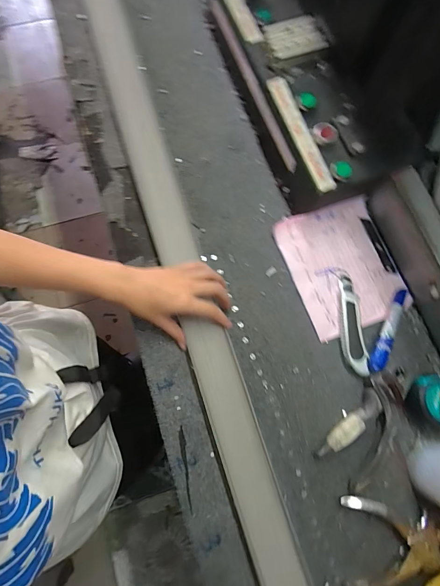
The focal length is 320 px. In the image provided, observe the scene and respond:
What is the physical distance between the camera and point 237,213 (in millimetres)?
516

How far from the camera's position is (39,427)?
0.960ft

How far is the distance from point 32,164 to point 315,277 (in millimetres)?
1513

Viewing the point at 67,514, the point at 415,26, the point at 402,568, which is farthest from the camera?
the point at 402,568

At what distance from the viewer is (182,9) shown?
58.0cm

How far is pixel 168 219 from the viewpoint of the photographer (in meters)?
0.50

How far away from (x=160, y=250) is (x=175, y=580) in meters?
1.27

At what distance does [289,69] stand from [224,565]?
2.227 feet

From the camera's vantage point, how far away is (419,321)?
49.9 centimetres

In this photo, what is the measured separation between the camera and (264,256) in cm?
50.4

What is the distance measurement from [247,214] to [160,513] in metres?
1.20

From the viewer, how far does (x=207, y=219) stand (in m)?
0.51

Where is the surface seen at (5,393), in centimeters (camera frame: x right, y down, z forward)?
(-15.9, 7.4, 23.6)

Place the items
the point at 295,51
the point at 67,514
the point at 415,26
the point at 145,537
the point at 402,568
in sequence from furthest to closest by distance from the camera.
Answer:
1. the point at 145,537
2. the point at 295,51
3. the point at 402,568
4. the point at 415,26
5. the point at 67,514

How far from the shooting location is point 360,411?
0.45 metres

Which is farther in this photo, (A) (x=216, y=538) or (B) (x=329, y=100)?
(B) (x=329, y=100)

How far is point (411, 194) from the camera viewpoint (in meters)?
0.46

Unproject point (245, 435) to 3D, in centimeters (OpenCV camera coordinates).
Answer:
(3.3, 18.9, 43.8)

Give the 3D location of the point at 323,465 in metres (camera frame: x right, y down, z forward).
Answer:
(0.137, 0.229, 0.444)

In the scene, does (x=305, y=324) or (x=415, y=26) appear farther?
(x=305, y=324)

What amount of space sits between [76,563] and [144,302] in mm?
1266

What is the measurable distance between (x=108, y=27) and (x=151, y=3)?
95mm

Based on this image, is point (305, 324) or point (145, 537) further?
point (145, 537)
